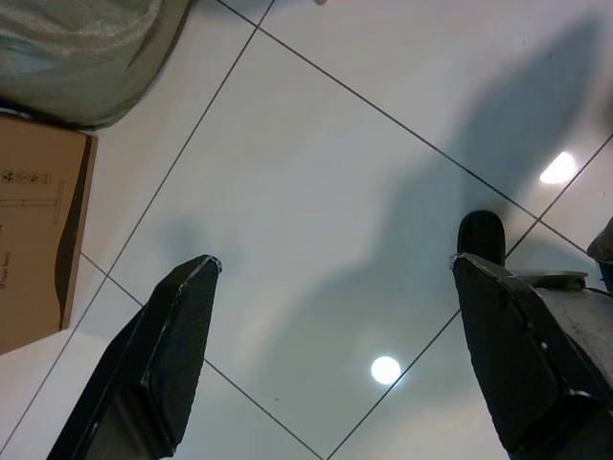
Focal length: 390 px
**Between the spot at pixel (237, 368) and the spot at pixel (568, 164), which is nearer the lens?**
The spot at pixel (568, 164).

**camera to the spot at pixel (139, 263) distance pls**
821 millimetres.

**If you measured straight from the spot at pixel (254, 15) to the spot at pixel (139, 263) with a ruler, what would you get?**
540 millimetres.

